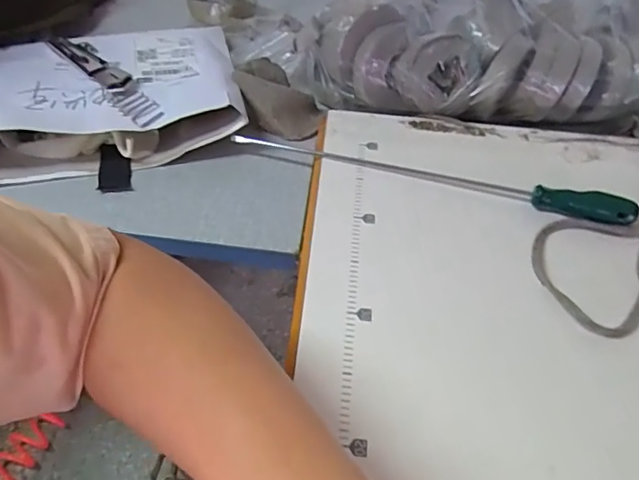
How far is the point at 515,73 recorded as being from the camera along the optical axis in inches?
21.54

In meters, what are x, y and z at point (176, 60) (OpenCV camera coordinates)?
(-0.163, -0.204, 0.580)

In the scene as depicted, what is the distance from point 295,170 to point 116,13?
0.394m

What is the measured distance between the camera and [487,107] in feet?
1.861

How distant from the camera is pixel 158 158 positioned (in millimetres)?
524

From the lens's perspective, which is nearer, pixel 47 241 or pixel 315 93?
pixel 47 241

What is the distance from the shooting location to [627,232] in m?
0.461

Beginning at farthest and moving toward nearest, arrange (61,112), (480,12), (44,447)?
(44,447), (480,12), (61,112)

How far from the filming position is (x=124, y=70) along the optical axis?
21.53 inches

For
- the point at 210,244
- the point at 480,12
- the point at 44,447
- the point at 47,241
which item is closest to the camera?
the point at 47,241

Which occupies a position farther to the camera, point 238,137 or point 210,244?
point 238,137

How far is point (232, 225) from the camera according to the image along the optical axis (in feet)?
1.577

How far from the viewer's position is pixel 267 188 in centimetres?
51.2

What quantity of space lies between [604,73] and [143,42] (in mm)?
509

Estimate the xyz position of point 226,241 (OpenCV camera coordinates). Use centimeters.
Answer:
(-8.5, 0.1, 46.8)

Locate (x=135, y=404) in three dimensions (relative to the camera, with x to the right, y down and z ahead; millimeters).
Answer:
(-90, 80, 249)

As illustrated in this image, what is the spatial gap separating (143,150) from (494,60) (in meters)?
0.373

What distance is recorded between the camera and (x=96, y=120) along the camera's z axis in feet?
1.640

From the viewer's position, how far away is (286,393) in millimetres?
239

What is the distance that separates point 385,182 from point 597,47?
275mm

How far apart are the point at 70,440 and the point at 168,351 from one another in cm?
100.5

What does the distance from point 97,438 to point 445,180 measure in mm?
956

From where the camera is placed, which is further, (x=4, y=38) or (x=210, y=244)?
(x=4, y=38)
